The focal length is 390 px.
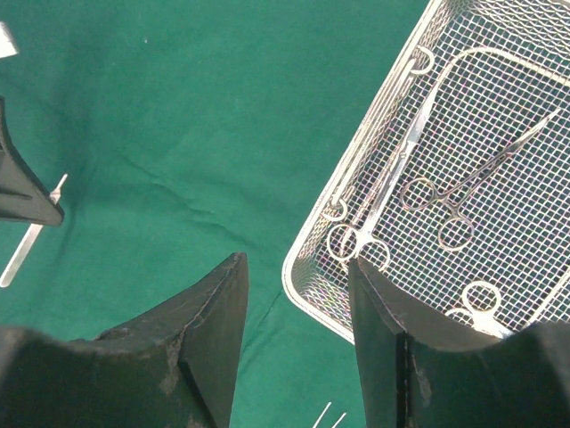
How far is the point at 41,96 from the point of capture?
430 mm

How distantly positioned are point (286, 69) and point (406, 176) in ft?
0.46

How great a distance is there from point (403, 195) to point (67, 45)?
37.7 centimetres

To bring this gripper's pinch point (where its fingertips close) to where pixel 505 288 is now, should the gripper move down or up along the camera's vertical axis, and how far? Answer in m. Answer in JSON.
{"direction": "down", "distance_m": 0.038}

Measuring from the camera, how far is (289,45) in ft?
1.10

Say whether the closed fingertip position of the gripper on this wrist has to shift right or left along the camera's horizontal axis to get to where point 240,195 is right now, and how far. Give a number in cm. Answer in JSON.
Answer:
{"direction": "left", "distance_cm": 4.5}

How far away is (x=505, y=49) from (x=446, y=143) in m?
0.08

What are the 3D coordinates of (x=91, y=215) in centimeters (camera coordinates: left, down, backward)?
(20.4, 0.2, -41.7)

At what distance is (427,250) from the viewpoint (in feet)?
0.99

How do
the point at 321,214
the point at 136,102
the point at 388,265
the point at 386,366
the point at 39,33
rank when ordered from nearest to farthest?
the point at 386,366 < the point at 321,214 < the point at 388,265 < the point at 136,102 < the point at 39,33

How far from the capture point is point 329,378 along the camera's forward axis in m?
0.34

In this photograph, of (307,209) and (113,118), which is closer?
(307,209)

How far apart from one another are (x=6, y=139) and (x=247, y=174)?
0.659 feet

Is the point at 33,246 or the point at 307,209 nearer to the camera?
the point at 307,209

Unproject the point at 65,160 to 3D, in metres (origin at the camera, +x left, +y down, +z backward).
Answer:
(0.235, -0.058, -0.424)

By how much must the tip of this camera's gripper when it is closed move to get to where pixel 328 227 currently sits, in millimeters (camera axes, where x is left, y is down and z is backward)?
(-32, -8, -177)

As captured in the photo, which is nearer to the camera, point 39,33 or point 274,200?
point 274,200

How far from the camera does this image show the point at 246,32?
347mm

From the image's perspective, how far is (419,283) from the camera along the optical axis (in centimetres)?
30.8

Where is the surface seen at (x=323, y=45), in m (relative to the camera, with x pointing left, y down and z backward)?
(-0.033, -0.142, -0.325)

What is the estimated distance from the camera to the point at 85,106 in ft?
1.35

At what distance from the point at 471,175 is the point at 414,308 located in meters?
0.23

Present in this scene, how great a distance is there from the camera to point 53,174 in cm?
43.1

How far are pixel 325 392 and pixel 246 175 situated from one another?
20.9 centimetres

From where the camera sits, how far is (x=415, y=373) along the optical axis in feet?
0.19

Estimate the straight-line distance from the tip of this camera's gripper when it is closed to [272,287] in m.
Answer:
0.21

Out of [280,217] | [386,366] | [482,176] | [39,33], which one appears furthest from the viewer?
[39,33]
